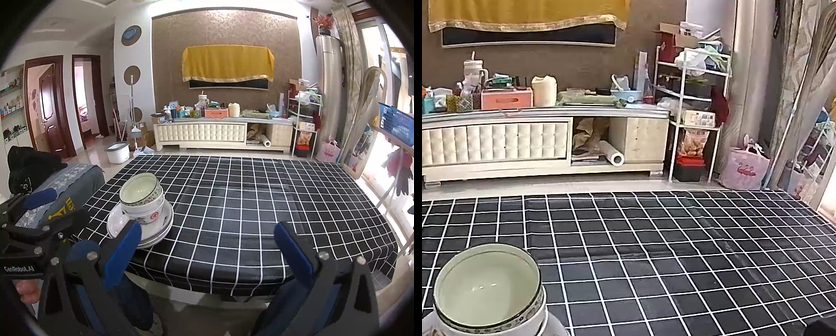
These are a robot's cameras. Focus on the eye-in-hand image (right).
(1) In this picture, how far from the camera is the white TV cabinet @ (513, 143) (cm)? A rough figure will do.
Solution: 182 centimetres, roughly.
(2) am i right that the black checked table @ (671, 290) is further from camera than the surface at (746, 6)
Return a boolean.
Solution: False
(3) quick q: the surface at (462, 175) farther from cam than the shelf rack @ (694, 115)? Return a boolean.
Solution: False
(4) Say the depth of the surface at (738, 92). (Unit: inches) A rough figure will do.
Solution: About 85 inches.
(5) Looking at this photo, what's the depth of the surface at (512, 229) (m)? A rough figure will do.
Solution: It's roughly 0.61 metres from the lens.
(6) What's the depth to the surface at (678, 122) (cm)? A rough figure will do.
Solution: The camera is 208 centimetres from the surface at (678, 122).
